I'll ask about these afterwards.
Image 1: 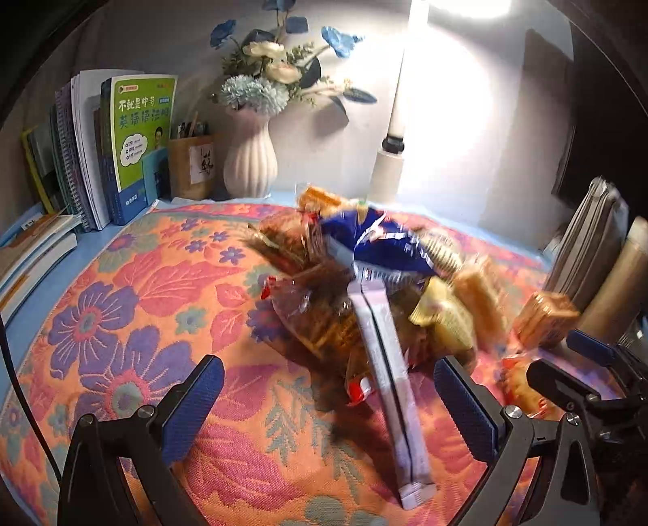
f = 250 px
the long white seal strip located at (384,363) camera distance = 129 millimetres
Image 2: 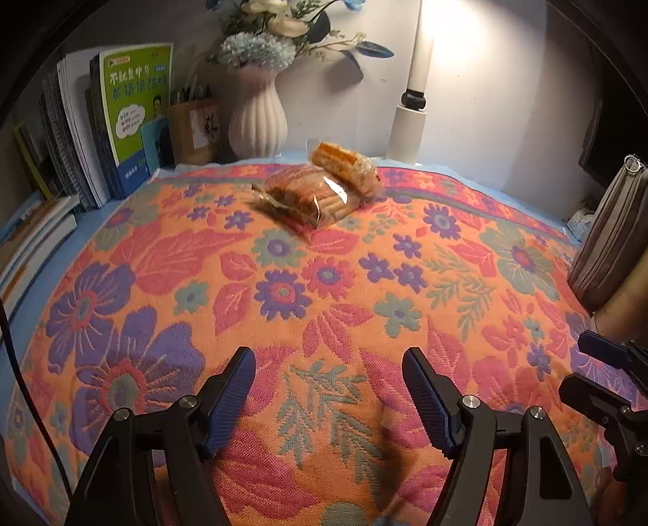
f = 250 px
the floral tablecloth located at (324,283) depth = 181 millimetres
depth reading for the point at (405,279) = 191 millimetres
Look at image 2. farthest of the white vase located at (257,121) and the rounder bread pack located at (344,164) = the white vase
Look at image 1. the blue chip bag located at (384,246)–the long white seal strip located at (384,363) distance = 76 millimetres
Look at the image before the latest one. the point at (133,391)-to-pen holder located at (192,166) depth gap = 232 millimetres
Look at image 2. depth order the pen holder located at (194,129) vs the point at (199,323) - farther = the pen holder located at (194,129)
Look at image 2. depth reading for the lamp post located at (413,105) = 271 millimetres
